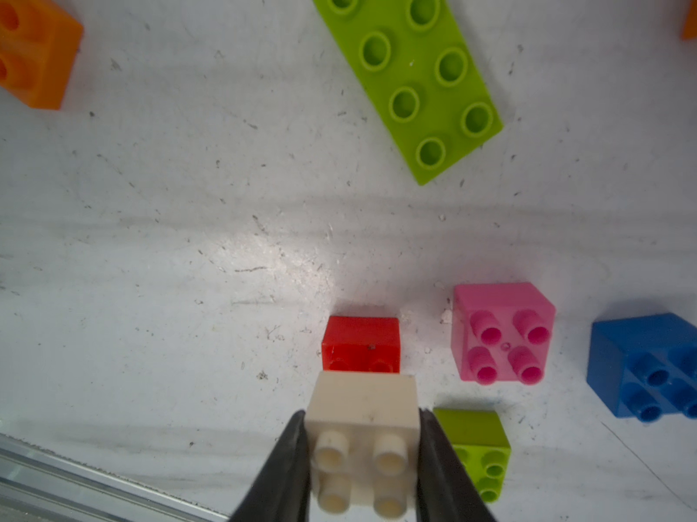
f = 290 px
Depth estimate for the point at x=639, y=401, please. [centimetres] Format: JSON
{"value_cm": 10.5}
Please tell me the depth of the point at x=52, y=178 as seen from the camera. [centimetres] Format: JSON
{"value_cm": 12.6}
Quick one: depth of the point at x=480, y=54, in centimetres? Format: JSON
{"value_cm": 9.4}
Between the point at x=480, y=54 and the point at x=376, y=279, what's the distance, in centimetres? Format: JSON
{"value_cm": 8.4}
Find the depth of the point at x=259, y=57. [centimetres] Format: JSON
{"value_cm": 10.2}
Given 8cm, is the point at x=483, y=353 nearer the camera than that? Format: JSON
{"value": false}
